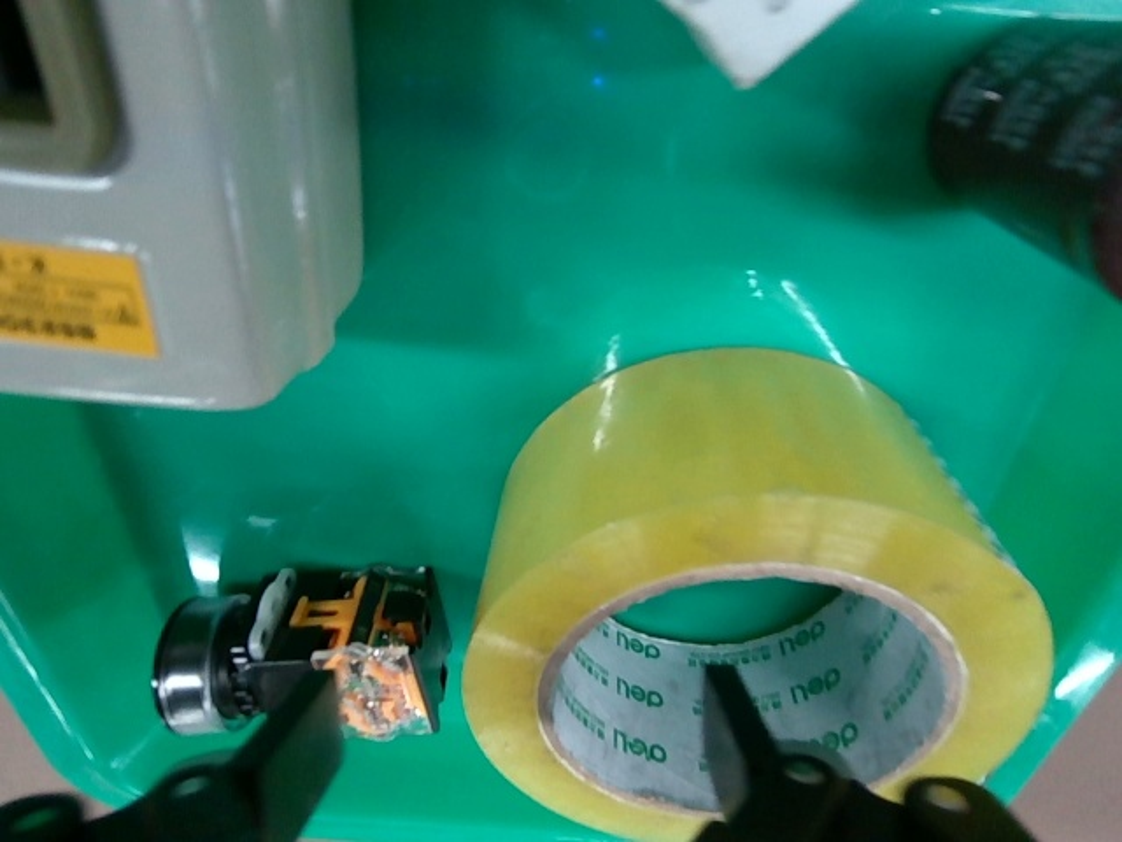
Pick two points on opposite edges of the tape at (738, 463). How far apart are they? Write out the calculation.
Actual span: about 9.0 cm
Opposite edges: (474, 637), (989, 536)
Span in pixels = sqrt((989 - 474)^2 + (637 - 536)^2) = 525 px
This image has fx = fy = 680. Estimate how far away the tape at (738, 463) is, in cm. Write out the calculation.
Depth = focal length * actual span / span in pixels = 680 * 9.0 / 525 = 11.7 cm
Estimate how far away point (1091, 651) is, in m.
0.15
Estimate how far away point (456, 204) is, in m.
0.13
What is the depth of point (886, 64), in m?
0.11
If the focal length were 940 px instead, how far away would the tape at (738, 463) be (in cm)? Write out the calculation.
Depth = focal length * actual span / span in pixels = 940 * 9.0 / 525 = 16.1 cm
